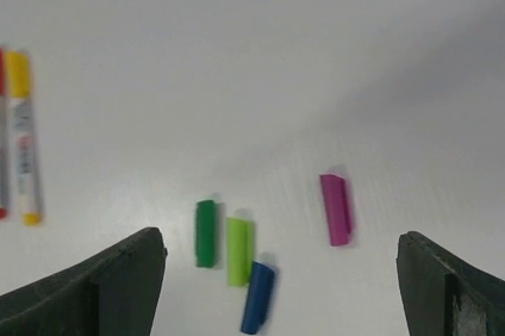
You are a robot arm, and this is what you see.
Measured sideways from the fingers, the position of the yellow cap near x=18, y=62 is twenty-two centimetres to the left.
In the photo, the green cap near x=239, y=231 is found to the left of the gripper.
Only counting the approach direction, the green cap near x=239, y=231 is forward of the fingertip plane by seven centimetres.
